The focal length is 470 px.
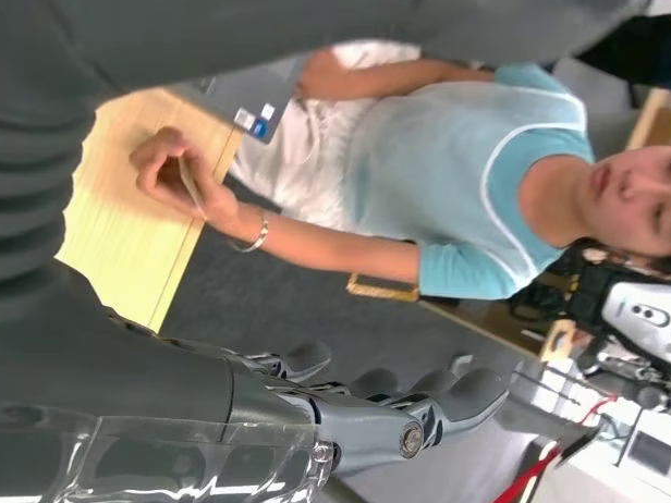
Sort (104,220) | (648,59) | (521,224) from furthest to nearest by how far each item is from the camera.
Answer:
(648,59) > (521,224) > (104,220)

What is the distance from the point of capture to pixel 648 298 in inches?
62.49

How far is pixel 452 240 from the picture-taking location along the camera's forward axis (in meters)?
0.77

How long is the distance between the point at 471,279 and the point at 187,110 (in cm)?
47.3

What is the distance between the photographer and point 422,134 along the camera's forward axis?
0.79m

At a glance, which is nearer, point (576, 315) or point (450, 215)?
point (450, 215)

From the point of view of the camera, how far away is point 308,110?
0.92 metres

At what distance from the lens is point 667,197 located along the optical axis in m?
0.51

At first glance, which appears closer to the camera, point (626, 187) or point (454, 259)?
point (626, 187)

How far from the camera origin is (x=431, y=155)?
2.515ft

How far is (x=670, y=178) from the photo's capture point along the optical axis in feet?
1.68

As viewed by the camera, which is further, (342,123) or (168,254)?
(342,123)

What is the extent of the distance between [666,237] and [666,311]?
4.312ft

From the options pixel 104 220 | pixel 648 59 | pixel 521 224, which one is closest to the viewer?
pixel 104 220

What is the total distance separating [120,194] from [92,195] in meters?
0.03

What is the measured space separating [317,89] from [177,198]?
452 millimetres

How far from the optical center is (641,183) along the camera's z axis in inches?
20.70

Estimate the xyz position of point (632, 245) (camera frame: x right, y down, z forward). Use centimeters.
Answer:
(37.3, -0.8, 55.4)

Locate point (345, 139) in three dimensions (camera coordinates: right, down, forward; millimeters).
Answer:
(23, -222, 937)

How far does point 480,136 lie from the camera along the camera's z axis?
71.9 cm

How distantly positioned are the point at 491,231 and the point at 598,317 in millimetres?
1321

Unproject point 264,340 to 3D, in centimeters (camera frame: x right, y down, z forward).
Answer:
(-27.7, 35.3, 189.4)

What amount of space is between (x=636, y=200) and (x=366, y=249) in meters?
0.37
